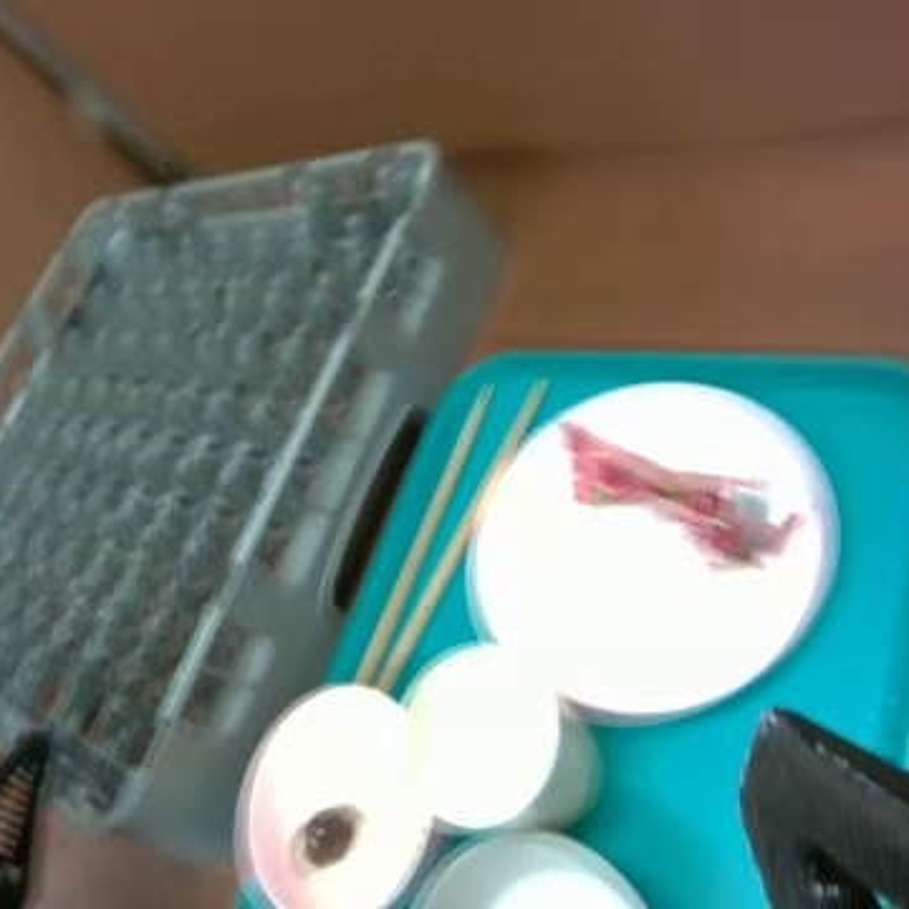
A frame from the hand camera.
To bring the tool in line with the cup located at 503,758, nudge it right.
The white plate located at 655,629 has a depth from the camera of 16.6 inches.
The sideways correction needed to align the end effector with the white plate located at 655,629 is 6.1 inches to the right.
In the gripper's forward direction, the gap from the tips to the cup located at 503,758 measures 7.8 inches.
